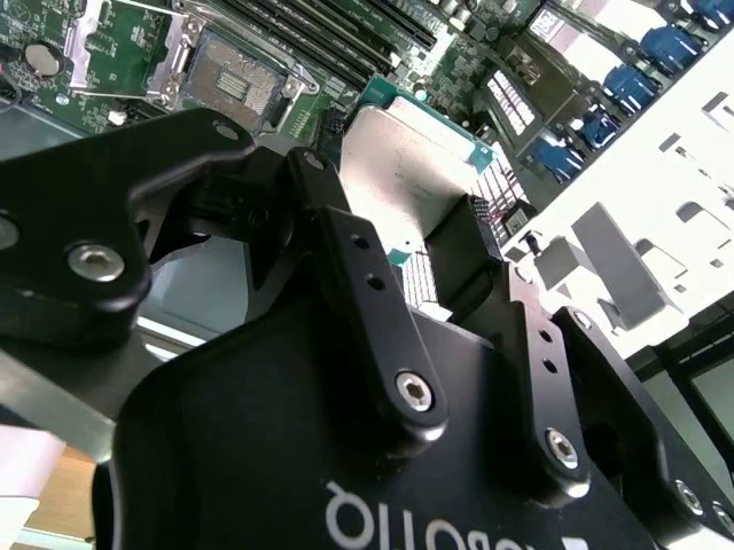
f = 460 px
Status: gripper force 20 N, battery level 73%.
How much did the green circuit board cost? I can't tell the price of the circuit board from a photo.
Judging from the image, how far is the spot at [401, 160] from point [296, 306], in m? 0.084
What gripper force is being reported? 20 N
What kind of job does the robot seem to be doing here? It seems to be holding a module while working on a computer board, perhaps fitting or removing the part.
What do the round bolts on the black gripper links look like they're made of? They look like they're made of shiny metal, probably steel.
